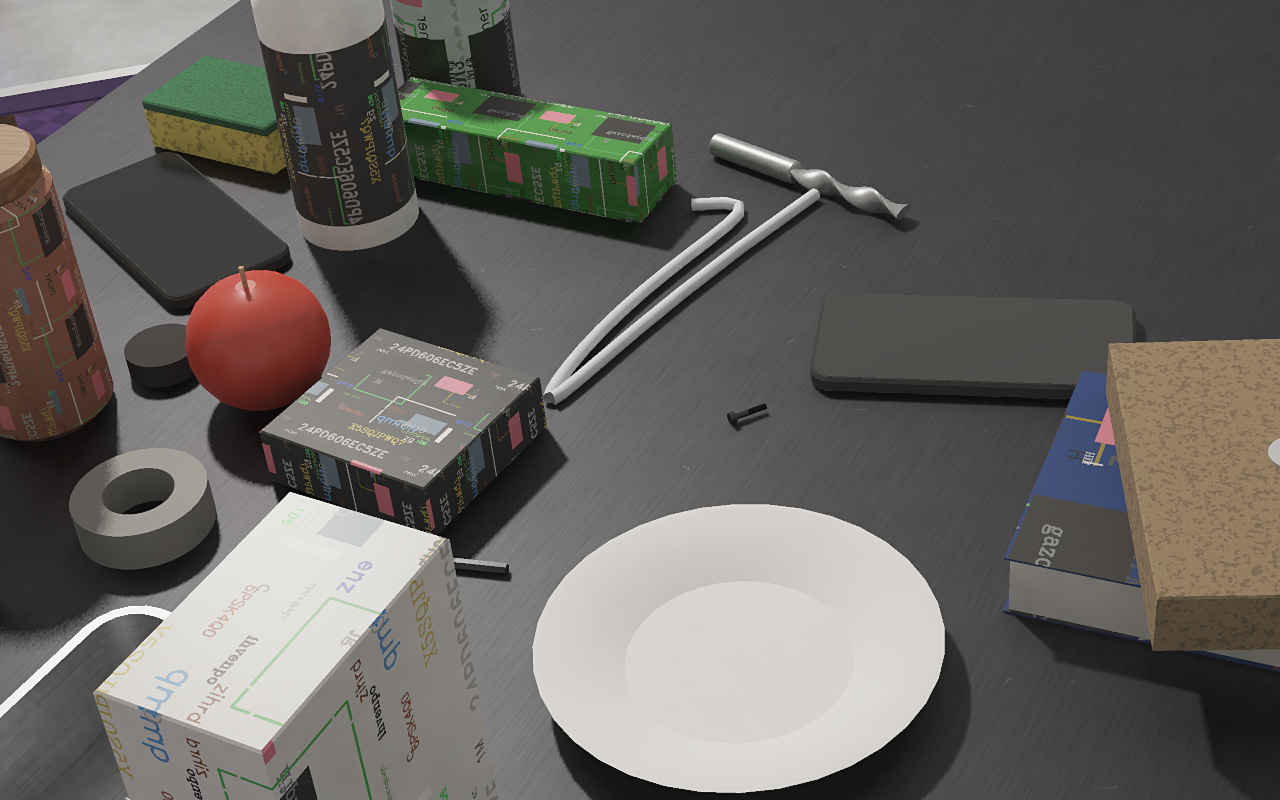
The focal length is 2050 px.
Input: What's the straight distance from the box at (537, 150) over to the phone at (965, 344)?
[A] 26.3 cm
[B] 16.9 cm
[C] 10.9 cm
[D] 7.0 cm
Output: [A]
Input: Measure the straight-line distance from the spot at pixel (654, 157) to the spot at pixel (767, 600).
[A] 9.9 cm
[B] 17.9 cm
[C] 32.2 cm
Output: [C]
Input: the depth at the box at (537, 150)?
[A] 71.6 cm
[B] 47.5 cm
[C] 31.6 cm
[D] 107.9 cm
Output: [D]
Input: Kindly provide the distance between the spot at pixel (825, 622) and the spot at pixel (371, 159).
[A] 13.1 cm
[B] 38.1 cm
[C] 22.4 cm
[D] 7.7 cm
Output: [B]
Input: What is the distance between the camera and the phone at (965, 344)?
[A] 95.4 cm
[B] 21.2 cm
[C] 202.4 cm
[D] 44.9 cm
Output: [A]
